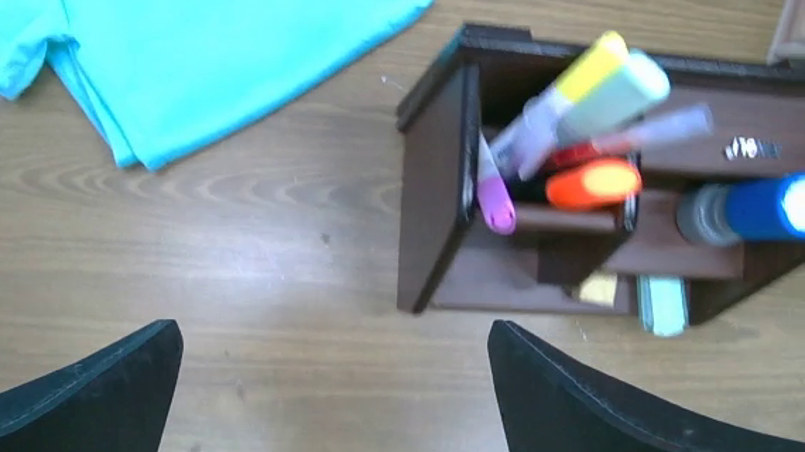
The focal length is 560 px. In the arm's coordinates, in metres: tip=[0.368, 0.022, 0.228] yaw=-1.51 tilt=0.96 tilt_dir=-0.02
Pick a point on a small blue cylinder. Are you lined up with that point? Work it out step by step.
Small blue cylinder: at (766, 208)
Spot straight below the gripper: (308, 320)
Error right in the image ≈ 0.203 m
Error up in the image ≈ 0.052 m
Image right, in the arm's axes = (cos(yaw), sin(yaw)) = (cos(-1.51), sin(-1.51)) = (0.061, -0.998)
Image up, in the arm's axes = (-sin(yaw), cos(yaw)) = (0.998, 0.061)
Move = error right × image right + error up × image up = 0.203 × (0.061, -0.998) + 0.052 × (0.998, 0.061) = (0.064, -0.199) m
Goal = tip + move = (0.368, 0.022) + (0.064, -0.199) = (0.432, -0.177) m
Distance to move = √(0.064² + (-0.199)²) = 0.209 m
Lined up (within 0.02 m)? 0.209 ≥ 0.02, so no
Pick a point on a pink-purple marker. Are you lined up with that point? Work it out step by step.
Pink-purple marker: at (496, 204)
Spot straight below the gripper: (308, 320)
Error right in the image ≈ 0.072 m
Error up in the image ≈ 0.050 m
Image right, in the arm's axes = (cos(yaw), sin(yaw)) = (cos(-1.51), sin(-1.51)) = (0.061, -0.998)
Image up, in the arm's axes = (-sin(yaw), cos(yaw)) = (0.998, 0.061)
Move = error right × image right + error up × image up = 0.072 × (0.061, -0.998) + 0.050 × (0.998, 0.061) = (0.054, -0.069) m
Goal = tip + move = (0.368, 0.022) + (0.054, -0.069) = (0.422, -0.047) m
Distance to move = √(0.054² + (-0.069)²) = 0.088 m
Lined up (within 0.02 m)? 0.088 ≥ 0.02, so no
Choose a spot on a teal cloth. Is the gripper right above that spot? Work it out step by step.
Teal cloth: at (181, 27)
Spot straight below the gripper: (308, 320)
Error right in the image ≈ -0.084 m
Error up in the image ≈ 0.188 m
Image right, in the arm's axes = (cos(yaw), sin(yaw)) = (cos(-1.51), sin(-1.51)) = (0.061, -0.998)
Image up, in the arm's axes = (-sin(yaw), cos(yaw)) = (0.998, 0.061)
Move = error right × image right + error up × image up = -0.084 × (0.061, -0.998) + 0.188 × (0.998, 0.061) = (0.183, 0.095) m
Goal = tip + move = (0.368, 0.022) + (0.183, 0.095) = (0.551, 0.117) m
Distance to move = √(0.183² + 0.095²) = 0.206 m
Lined up (within 0.02 m)? 0.206 ≥ 0.02, so no
